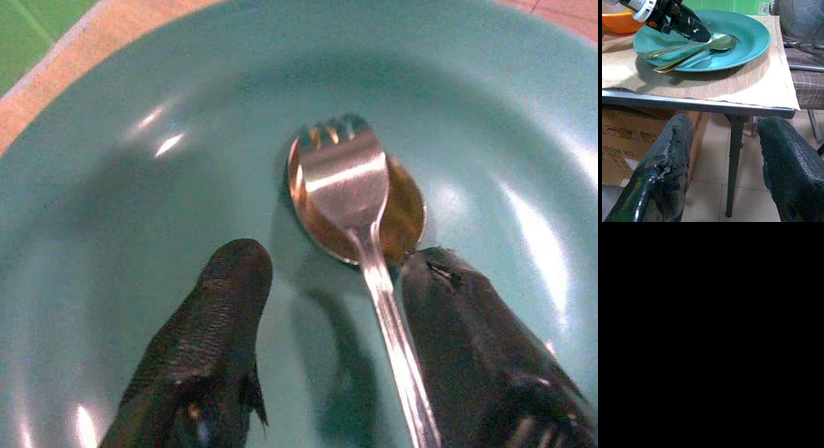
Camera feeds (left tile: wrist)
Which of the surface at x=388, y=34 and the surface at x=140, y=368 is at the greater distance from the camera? The surface at x=388, y=34 is deeper.
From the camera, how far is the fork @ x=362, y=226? The fork @ x=362, y=226 sits about 112 mm away.
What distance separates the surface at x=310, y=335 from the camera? Somewhere near 114 mm.
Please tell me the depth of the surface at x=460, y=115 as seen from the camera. I'd say 127 mm.
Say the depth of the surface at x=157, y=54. The surface at x=157, y=54 sits about 132 mm away.
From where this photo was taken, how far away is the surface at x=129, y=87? It's about 130 mm away.
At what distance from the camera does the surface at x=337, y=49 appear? Around 131 mm.
